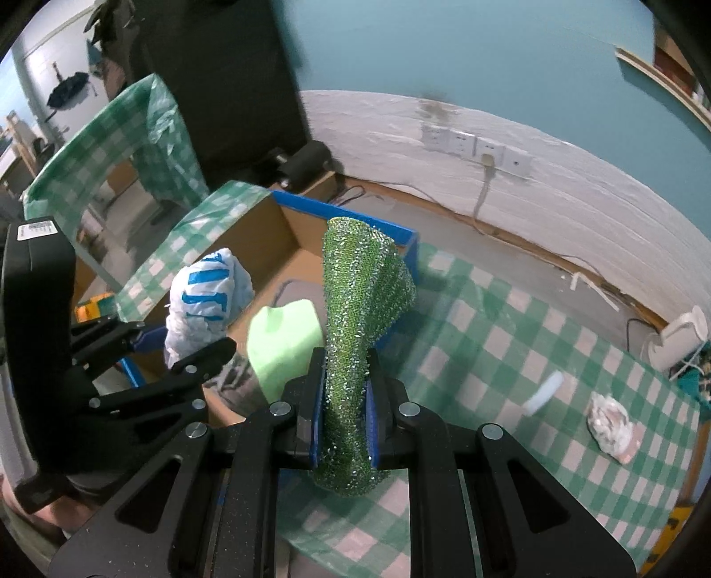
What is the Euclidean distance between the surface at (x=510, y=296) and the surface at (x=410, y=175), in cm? 71.4
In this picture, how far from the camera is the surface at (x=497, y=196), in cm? 72.3
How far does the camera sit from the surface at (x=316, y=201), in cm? 32.5
